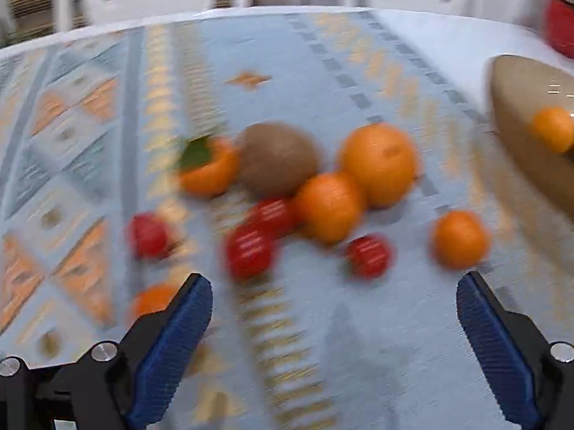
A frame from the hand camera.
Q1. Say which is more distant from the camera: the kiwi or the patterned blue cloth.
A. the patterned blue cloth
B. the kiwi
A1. B

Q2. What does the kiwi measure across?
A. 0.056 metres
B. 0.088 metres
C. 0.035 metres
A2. A

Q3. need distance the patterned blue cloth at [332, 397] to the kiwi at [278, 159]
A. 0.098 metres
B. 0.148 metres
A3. B

